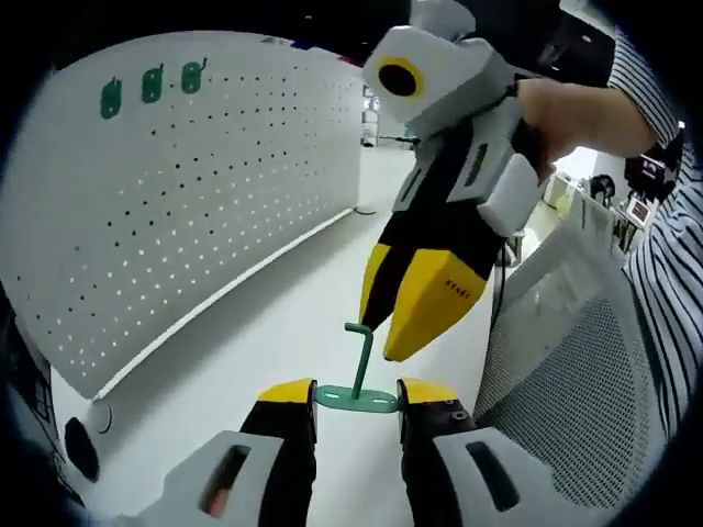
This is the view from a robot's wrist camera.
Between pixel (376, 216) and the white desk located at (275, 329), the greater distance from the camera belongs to pixel (376, 216).
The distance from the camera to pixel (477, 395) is 7.8in.
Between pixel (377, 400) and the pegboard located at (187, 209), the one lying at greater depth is the pegboard located at (187, 209).
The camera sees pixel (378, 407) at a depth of 3.8in.
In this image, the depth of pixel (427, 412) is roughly 2.8in.
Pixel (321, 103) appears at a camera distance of 13.7in.
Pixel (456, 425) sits 2.3in from the camera.
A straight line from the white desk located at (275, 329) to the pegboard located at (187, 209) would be 7.6in long.
